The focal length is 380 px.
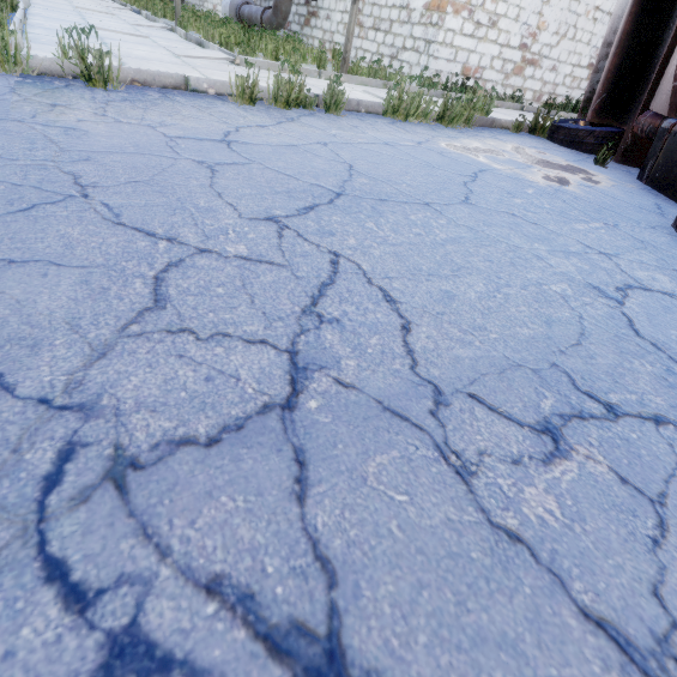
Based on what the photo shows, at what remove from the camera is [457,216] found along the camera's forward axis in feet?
8.25

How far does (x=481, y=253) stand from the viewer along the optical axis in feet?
6.88

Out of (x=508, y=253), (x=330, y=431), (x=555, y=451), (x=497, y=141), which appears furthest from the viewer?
(x=497, y=141)

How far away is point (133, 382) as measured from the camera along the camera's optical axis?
95 centimetres

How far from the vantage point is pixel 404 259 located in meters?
1.85

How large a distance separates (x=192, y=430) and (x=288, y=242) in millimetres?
1088

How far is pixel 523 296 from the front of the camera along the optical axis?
5.86ft

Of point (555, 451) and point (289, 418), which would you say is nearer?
point (289, 418)

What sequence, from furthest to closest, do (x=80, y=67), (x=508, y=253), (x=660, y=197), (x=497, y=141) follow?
1. (x=497, y=141)
2. (x=660, y=197)
3. (x=80, y=67)
4. (x=508, y=253)

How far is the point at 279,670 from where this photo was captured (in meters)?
0.58

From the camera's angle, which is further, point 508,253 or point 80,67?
point 80,67

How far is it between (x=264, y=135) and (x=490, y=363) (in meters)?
2.82

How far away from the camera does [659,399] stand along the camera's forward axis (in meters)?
1.36

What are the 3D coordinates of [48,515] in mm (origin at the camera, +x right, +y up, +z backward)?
(-534, -326, -678)

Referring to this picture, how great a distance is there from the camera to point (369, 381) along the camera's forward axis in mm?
1136

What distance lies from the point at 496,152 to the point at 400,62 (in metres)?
7.00

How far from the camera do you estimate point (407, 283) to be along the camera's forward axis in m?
1.67

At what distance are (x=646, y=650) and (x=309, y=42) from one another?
1635 centimetres

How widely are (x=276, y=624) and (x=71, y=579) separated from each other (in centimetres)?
35

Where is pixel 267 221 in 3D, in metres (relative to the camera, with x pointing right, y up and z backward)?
(-0.35, 0.58, -1.89)

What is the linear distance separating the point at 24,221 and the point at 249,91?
334cm

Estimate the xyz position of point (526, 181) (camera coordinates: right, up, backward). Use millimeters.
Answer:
(1781, 1489, -3748)

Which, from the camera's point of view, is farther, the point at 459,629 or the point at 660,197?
the point at 660,197
